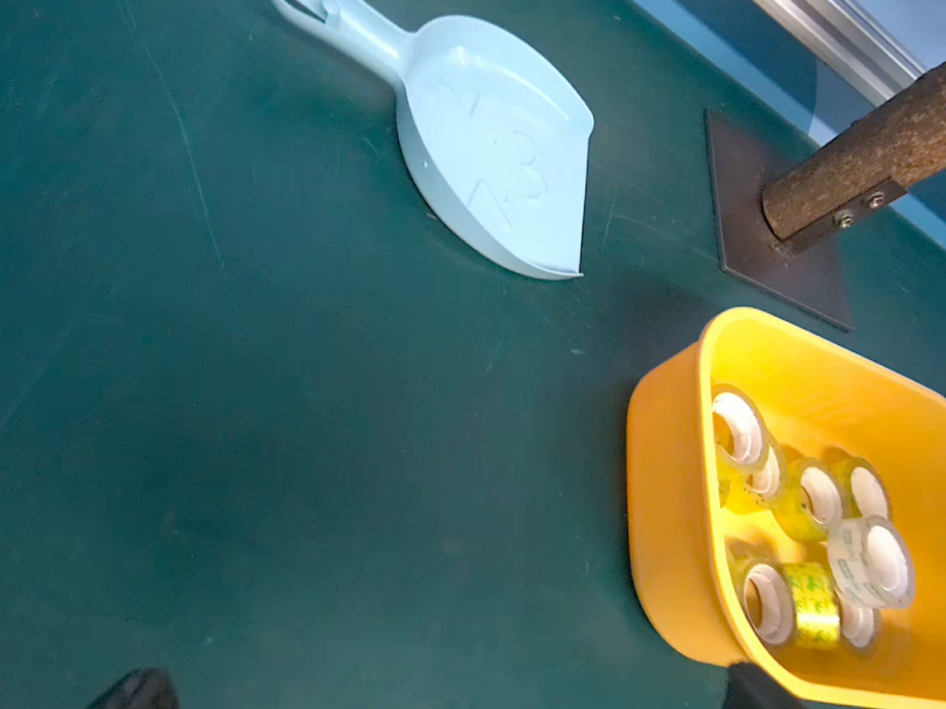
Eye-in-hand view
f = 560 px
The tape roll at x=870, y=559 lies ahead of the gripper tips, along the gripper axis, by 153 mm.
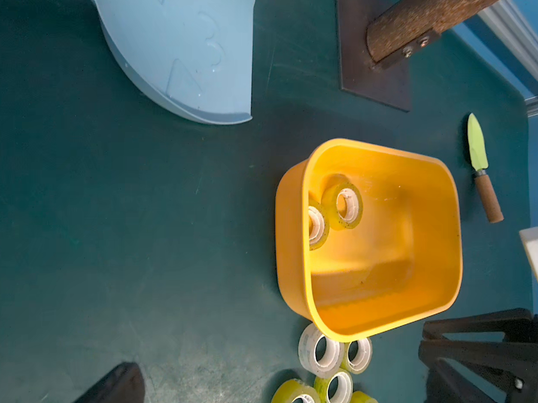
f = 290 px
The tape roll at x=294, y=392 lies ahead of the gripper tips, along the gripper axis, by 99 mm.
